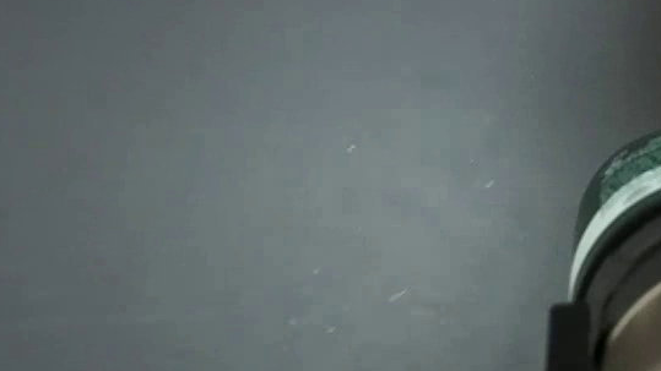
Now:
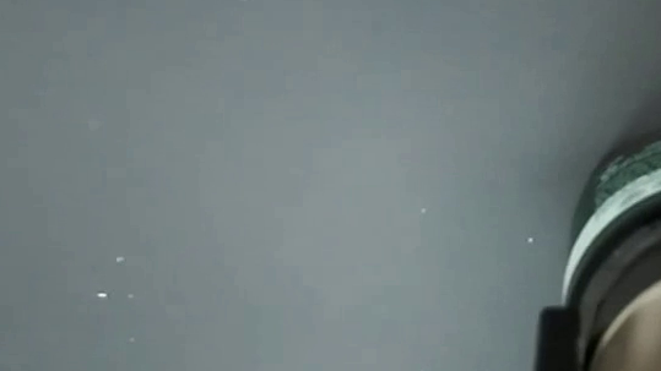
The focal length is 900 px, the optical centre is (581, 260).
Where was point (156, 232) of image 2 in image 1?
out of view
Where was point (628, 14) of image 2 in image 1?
out of view
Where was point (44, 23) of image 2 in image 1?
out of view
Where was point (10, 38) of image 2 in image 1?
out of view
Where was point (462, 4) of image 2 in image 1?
out of view
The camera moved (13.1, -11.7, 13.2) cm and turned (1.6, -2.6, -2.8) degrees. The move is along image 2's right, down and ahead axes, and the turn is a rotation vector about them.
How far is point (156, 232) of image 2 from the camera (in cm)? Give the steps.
In image 1: out of view, so can't triangulate
Depth ~ 26.8 cm
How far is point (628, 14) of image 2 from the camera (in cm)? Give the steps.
In image 1: out of view, so can't triangulate
Depth ~ 25.2 cm
